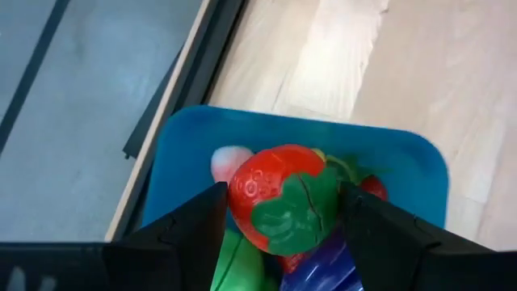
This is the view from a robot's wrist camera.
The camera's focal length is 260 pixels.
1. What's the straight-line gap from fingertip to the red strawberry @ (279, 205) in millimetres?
around 18mm
